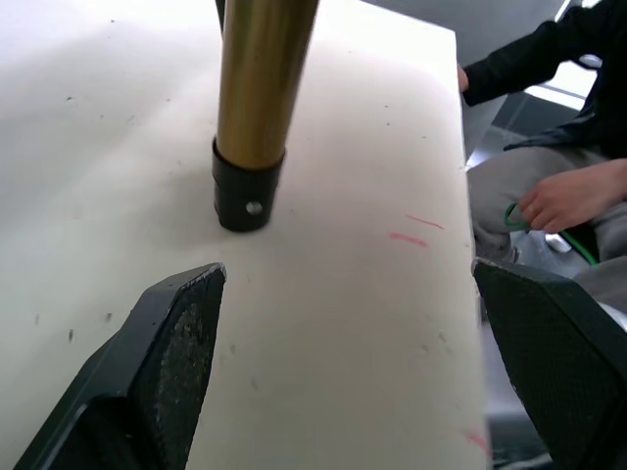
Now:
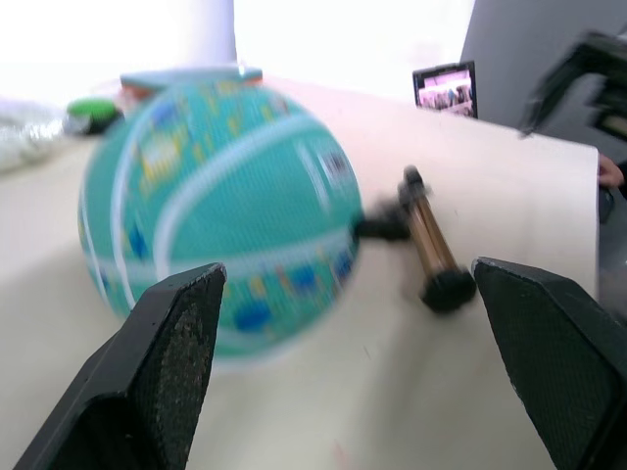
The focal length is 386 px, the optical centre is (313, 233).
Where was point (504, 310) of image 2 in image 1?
on the gripper
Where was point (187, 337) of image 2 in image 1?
on the gripper
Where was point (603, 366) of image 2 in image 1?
on the gripper
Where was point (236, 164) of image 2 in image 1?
out of view
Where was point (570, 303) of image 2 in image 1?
on the gripper
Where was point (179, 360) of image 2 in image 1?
on the gripper
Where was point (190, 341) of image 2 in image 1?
on the gripper
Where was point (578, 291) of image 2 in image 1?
on the gripper
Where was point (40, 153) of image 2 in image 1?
out of view
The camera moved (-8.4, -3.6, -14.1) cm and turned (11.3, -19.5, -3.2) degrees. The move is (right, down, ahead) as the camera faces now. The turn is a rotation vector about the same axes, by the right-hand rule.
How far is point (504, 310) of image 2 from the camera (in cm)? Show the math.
Match in image 1: it moves with the camera, so can't triangulate
Depth by eye ≈ 9.0 cm
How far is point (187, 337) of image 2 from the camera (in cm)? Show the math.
Match in image 1: it moves with the camera, so can't triangulate
Depth by eye ≈ 7.5 cm
